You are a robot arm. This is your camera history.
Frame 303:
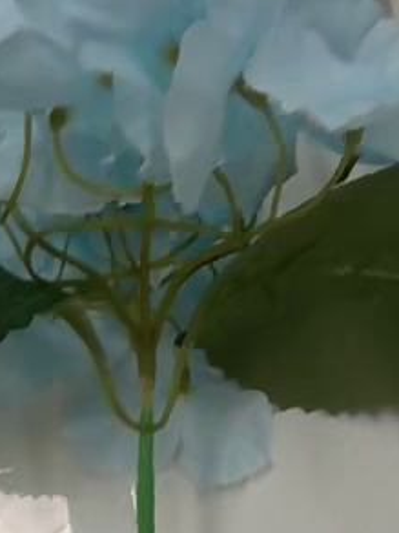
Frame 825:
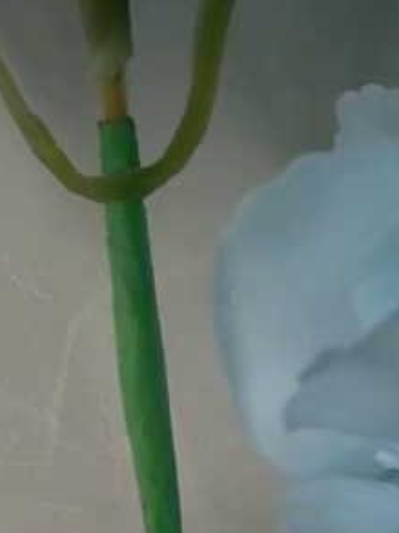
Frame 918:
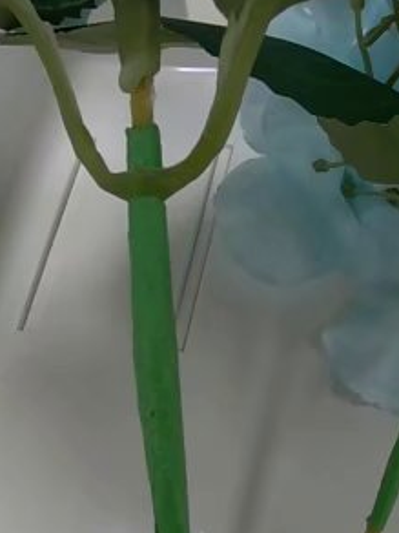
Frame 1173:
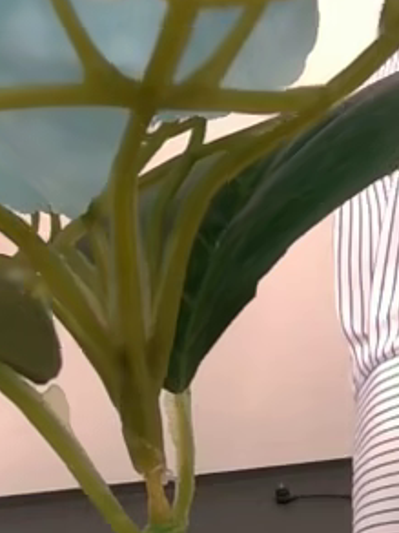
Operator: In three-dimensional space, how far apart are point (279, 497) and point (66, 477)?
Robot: 59.0 cm
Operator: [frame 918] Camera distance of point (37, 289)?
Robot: 22.3 cm
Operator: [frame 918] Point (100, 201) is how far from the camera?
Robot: 23.7 cm
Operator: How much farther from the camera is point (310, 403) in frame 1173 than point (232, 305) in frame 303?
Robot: 179.5 cm
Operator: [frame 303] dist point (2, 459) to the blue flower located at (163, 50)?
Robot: 13.8 cm
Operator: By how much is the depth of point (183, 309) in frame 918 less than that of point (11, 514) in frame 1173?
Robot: 157.1 cm
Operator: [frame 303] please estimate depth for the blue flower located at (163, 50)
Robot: 14.9 cm
